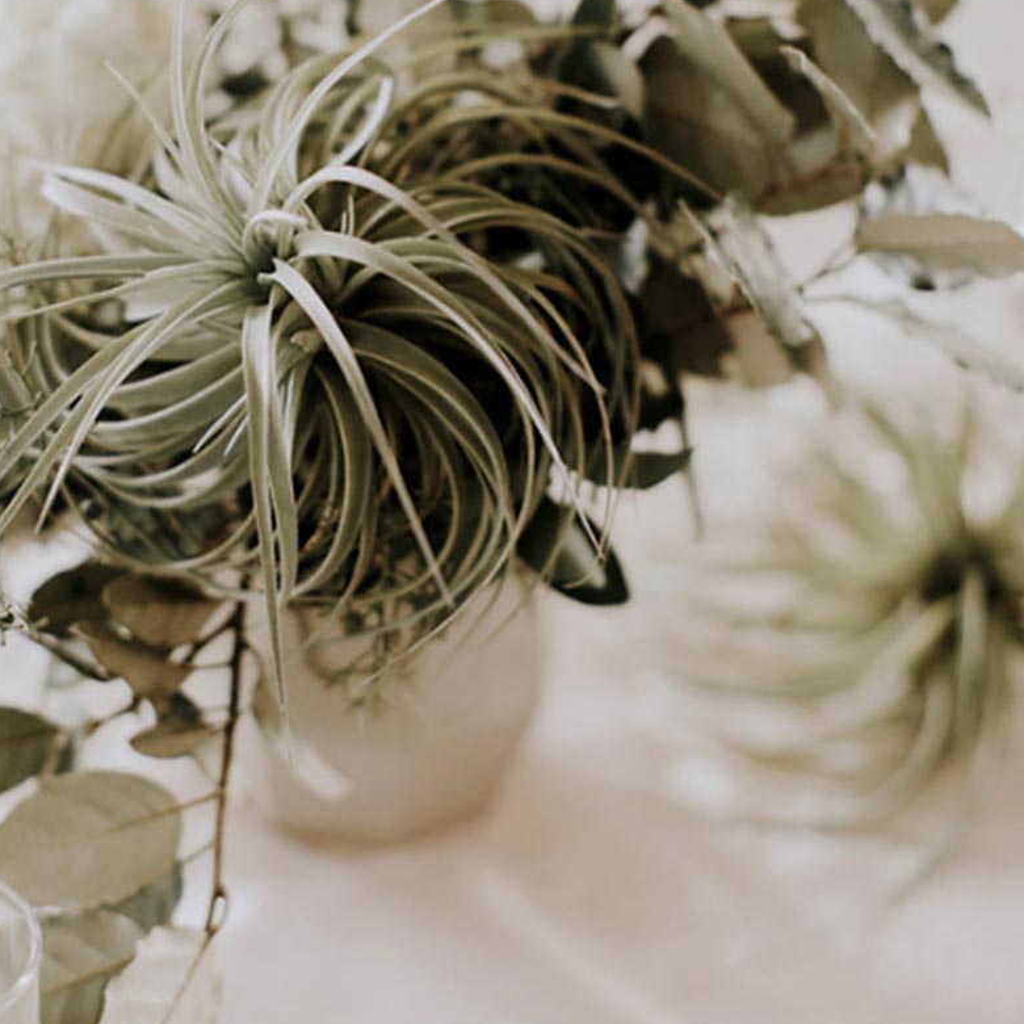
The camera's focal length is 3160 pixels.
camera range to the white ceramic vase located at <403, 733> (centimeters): 96.2
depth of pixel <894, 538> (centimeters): 106.3
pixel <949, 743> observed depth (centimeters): 103.8
